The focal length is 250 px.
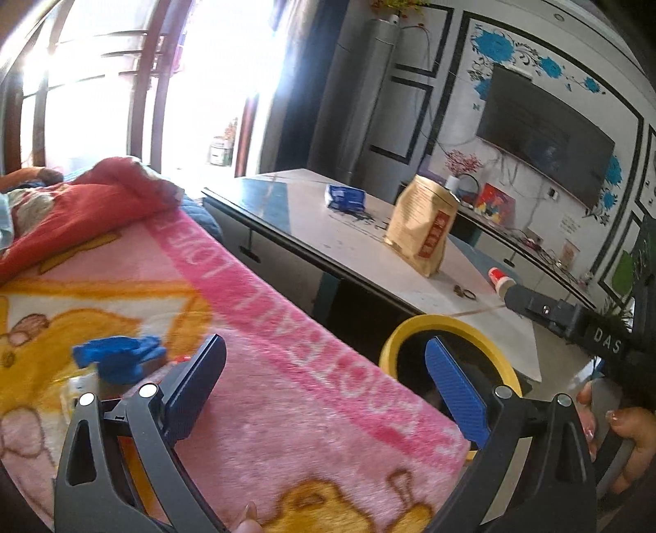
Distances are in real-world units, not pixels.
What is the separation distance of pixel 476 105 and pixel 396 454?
94.27 inches

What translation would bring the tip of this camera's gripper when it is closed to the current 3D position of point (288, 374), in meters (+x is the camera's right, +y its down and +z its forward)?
(-0.035, 0.063, 0.087)

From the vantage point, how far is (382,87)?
1705 millimetres

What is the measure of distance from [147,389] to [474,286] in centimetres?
87.7

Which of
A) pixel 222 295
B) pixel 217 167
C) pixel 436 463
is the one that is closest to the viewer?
pixel 436 463

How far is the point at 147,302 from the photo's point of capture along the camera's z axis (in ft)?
0.750

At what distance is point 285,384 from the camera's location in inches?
8.16

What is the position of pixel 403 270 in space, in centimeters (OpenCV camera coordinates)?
(22.1, 0.4, 70.2)

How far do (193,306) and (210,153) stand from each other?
291.7cm

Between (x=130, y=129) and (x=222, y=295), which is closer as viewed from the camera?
(x=222, y=295)

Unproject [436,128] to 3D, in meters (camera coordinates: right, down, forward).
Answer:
(0.969, -1.239, 1.824)

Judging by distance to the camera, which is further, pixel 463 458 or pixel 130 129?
pixel 130 129

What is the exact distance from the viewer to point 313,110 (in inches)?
66.55

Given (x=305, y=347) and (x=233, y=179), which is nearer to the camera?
(x=305, y=347)

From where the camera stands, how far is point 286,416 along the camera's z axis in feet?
0.597

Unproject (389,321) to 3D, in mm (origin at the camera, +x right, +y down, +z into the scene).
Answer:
(161, 132, 621)

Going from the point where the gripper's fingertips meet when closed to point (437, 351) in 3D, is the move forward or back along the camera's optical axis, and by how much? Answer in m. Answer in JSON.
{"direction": "back", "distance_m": 0.032}

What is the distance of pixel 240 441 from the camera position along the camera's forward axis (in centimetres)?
15.3

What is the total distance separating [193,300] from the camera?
25.4cm

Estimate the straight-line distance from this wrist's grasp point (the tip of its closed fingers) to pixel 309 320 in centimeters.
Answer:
15.5

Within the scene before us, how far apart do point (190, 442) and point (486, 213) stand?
223.7 centimetres

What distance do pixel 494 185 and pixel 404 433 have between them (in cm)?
220.3

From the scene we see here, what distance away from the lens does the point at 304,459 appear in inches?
6.03

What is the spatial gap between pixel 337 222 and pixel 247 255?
337mm

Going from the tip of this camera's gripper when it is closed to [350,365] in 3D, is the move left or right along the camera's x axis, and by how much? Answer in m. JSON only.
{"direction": "right", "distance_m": 0.025}

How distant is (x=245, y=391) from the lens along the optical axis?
0.625ft

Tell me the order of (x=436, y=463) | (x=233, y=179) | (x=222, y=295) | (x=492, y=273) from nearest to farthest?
1. (x=436, y=463)
2. (x=222, y=295)
3. (x=492, y=273)
4. (x=233, y=179)
